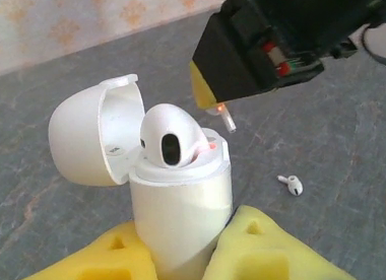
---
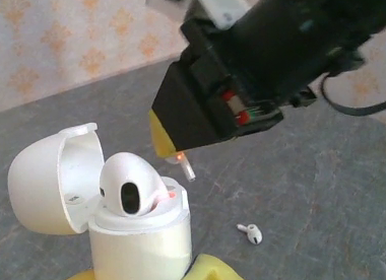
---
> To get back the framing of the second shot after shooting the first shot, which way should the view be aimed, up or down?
up
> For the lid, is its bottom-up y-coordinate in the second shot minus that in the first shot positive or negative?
negative
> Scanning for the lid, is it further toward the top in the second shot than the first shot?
no
